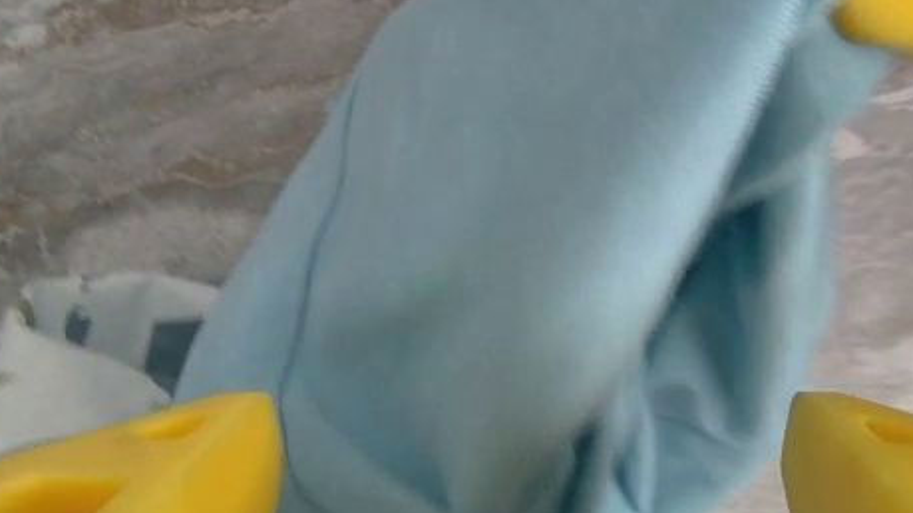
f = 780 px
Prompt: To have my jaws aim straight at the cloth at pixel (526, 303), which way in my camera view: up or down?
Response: Up

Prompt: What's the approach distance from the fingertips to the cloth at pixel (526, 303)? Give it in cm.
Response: 1 centimetre

